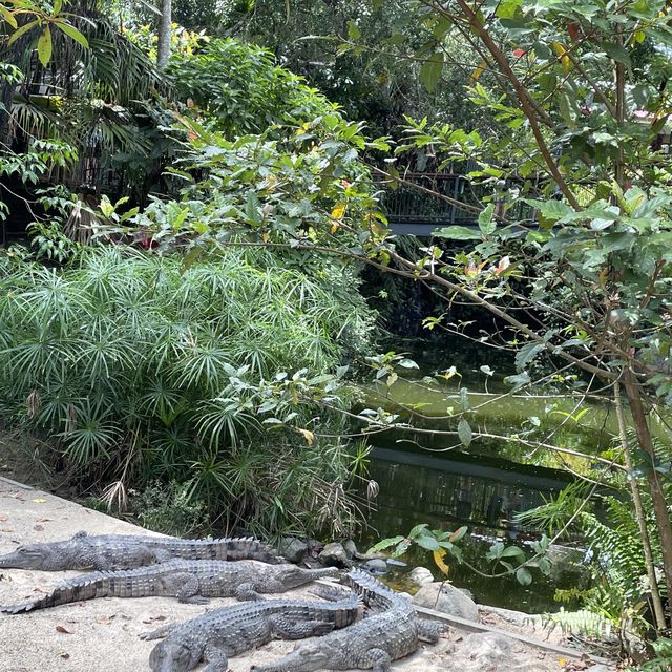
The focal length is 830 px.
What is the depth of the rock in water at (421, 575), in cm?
573.8
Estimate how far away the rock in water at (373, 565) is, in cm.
597.5
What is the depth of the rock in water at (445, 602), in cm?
471.5
